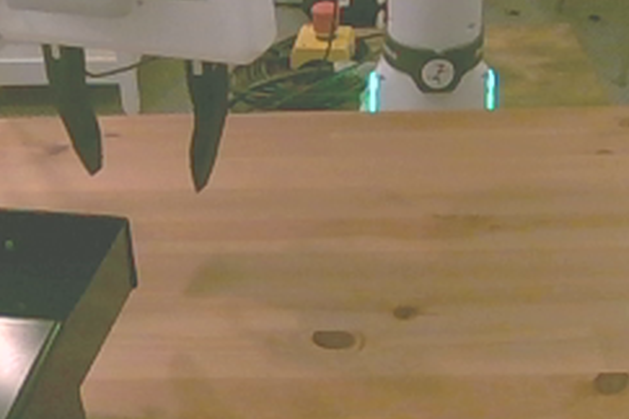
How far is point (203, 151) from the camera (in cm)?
66.0
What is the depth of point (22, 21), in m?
0.67
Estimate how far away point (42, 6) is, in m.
0.65
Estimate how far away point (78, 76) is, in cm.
68.1
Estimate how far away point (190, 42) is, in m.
0.62
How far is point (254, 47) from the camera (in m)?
0.60
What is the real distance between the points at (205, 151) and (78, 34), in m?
0.11
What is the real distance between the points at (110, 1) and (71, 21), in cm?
3.5
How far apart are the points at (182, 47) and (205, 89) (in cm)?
3.1
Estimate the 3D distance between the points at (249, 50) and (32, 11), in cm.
15.6
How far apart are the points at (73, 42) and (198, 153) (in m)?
0.11
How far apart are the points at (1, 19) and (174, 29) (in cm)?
13.2
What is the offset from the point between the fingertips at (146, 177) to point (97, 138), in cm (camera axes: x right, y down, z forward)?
-3.6, -2.7, 0.8
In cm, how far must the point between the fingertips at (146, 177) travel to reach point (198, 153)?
5.9
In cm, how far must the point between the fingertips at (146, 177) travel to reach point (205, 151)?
6.1
